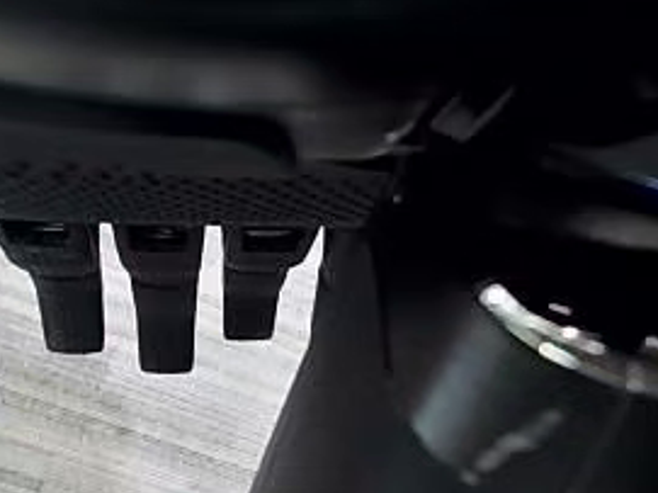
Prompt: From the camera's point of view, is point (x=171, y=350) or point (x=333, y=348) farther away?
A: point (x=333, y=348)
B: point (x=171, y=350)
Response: B: point (x=171, y=350)

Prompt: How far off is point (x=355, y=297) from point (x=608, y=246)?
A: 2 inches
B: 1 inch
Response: B: 1 inch

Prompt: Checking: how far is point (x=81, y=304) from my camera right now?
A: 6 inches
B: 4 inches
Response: A: 6 inches

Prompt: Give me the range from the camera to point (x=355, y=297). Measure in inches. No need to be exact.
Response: 3 inches

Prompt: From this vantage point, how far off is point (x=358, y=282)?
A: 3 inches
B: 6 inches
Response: A: 3 inches

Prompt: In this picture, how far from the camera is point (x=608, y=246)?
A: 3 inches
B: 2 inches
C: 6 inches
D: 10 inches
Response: A: 3 inches

